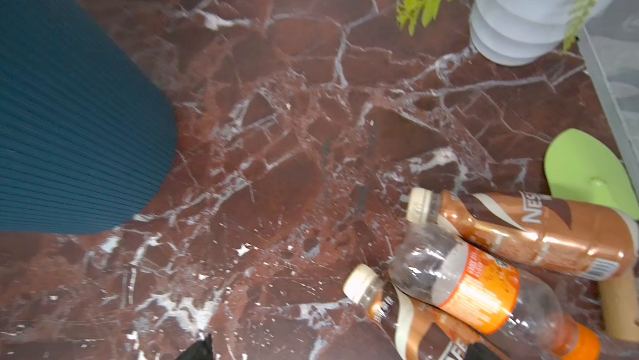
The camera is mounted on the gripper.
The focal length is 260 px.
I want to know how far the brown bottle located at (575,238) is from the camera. 19.7 centimeters
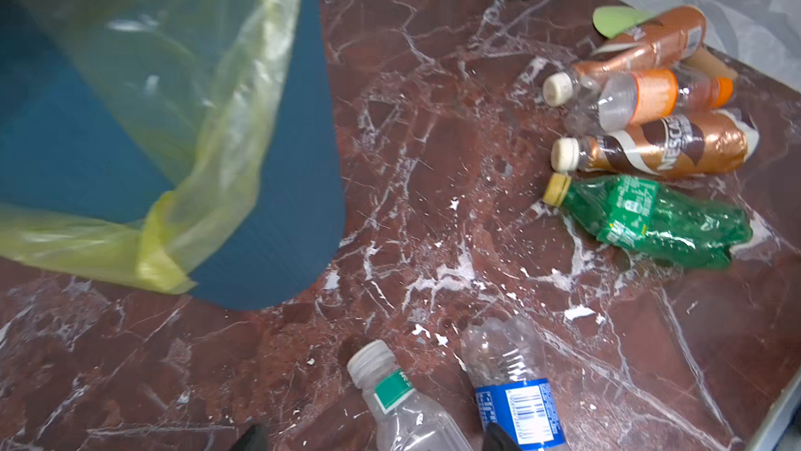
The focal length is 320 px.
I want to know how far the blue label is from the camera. 22.9 centimeters
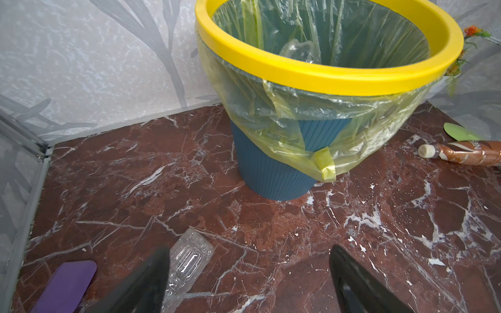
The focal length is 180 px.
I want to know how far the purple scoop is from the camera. 27.0 centimeters
